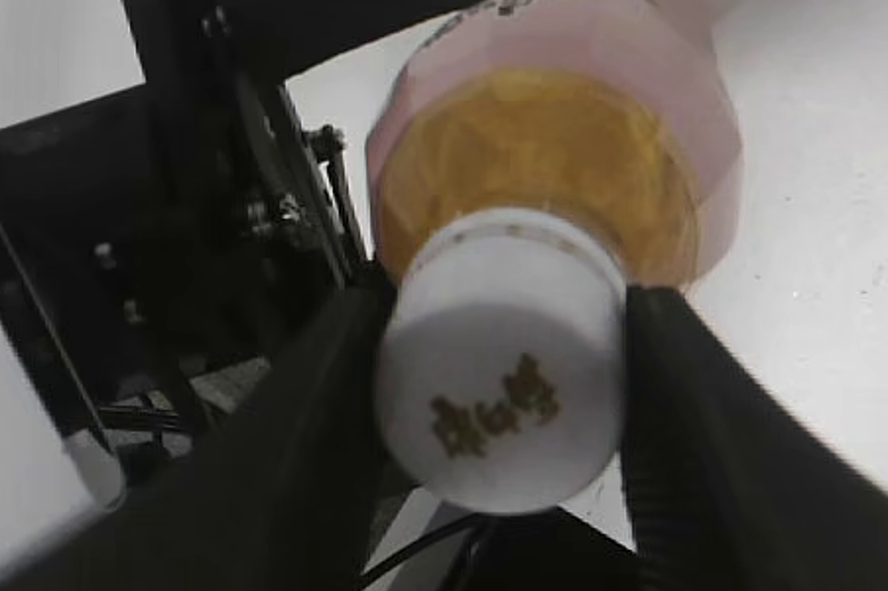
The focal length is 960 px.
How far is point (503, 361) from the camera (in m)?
0.109
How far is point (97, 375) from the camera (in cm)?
19.7
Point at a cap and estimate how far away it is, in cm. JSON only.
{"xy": [503, 359], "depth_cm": 10.9}
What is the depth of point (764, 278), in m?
0.325
